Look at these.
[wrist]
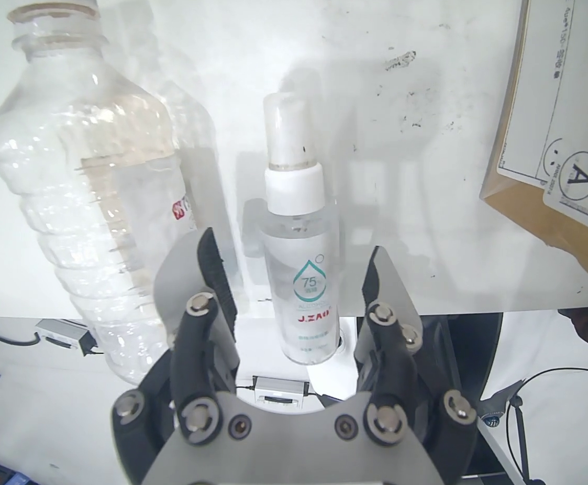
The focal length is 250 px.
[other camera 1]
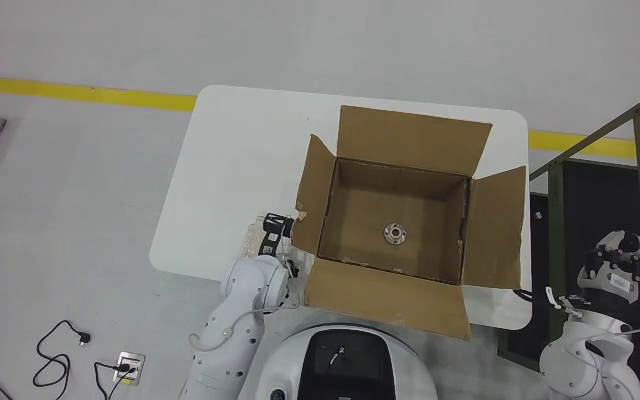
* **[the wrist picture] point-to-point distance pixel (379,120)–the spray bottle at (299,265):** 0.077 m
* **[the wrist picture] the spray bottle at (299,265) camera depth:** 0.111 m
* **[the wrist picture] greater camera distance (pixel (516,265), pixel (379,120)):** pixel (516,265)
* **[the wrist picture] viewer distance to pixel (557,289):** 0.150 m
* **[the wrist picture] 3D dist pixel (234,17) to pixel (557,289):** 0.238 m
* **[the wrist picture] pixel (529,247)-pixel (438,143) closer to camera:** pixel (438,143)
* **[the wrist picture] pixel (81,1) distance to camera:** 0.077 m
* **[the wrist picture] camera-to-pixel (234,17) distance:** 0.101 m
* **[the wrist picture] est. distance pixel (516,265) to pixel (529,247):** 0.013 m
